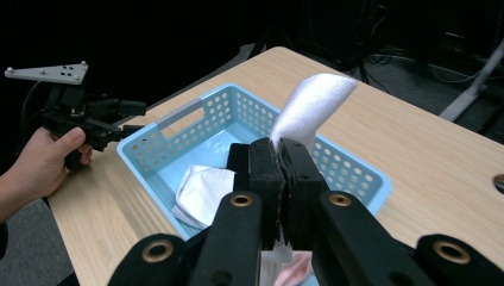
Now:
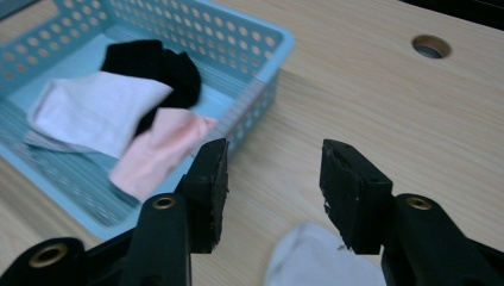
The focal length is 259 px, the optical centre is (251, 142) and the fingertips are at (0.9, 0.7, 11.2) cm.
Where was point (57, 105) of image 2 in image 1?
[196, 189]
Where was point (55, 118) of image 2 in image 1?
[193, 200]
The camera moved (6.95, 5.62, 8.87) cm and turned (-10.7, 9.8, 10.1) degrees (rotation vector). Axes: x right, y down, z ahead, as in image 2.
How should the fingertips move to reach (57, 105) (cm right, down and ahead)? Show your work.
Same point in image 1: (196, 189)
Lens distortion: small
With the camera's turn undone = (196, 189) rotated by (10.7, -9.8, -10.1) degrees = (155, 154)
Shift in x = 155 − 57 = 98 px
Pixels from centre = 155 − 251 = -96 px
Depth = (focal length × move right − pixels from centre × move ahead) / shift = (259 × 6.95 − (-96) × 8.87) / 98 = (1800.05 − (-851.52)) / 98 = 2651.57 / 98 = 27.1 cm
Right of the camera ≈ -20.5 cm
Down from the camera ≈ -3.9 cm
Offset = (right, down, depth) − fingertips = (-20.5, -3.9, 27.1) − (0.9, 0.7, 11.2) = (-21.4, -4.6, 15.9) cm
Would closing now pinch that exact spot? no
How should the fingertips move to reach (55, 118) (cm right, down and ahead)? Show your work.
Same point in image 1: (193, 200)
Lens distortion: small
With the camera's turn undone = (193, 200) rotated by (10.7, -9.8, -10.1) degrees = (154, 166)
Shift in x = 154 − 55 = 99 px
Pixels from centre = 154 − 251 = -97 px
Depth = (focal length × move right − pixels from centre × move ahead) / shift = (259 × 6.95 − (-97) × 8.87) / 99 = (1800.05 − (-860.39)) / 99 = 2660.44 / 99 = 26.9 cm
Right of the camera ≈ -20.6 cm
Down from the camera ≈ -2.5 cm
Offset = (right, down, depth) − fingertips = (-20.6, -2.5, 26.9) − (0.9, 0.7, 11.2) = (-21.5, -3.2, 15.7) cm
Would closing now pinch that exact spot? no
